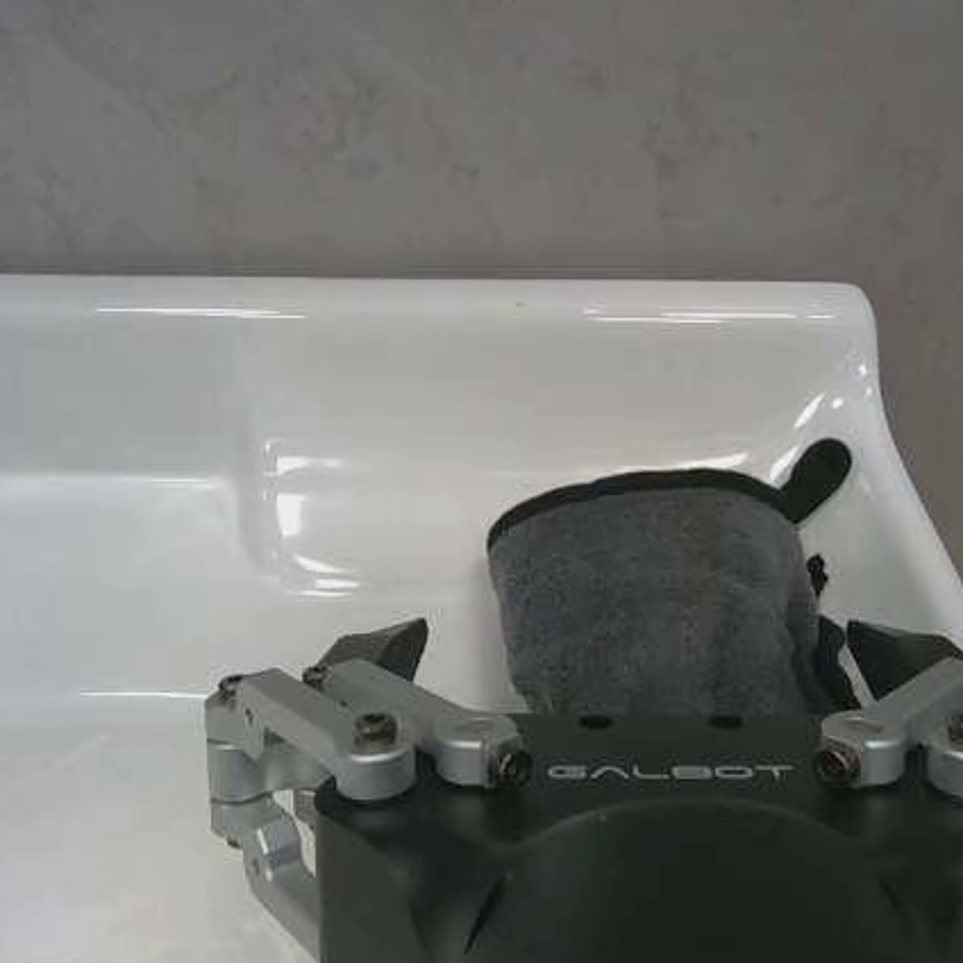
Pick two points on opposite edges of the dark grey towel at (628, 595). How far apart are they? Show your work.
True span ≈ 8.4 cm
Edges: (500, 601), (811, 588)
Apparent span = √((811 − 500)² + (601 − 588)²) = 311 px
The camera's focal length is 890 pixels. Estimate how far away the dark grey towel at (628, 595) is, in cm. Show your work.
Distance = focal length × true span / apparent span = 890 × 8.4 / 311 = 24.0 cm
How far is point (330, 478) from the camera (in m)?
0.301
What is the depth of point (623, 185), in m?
0.306
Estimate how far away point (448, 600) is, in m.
0.284
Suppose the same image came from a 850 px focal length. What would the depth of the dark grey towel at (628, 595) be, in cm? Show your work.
Distance = focal length × true span / apparent span = 850 × 8.4 / 311 = 23.0 cm
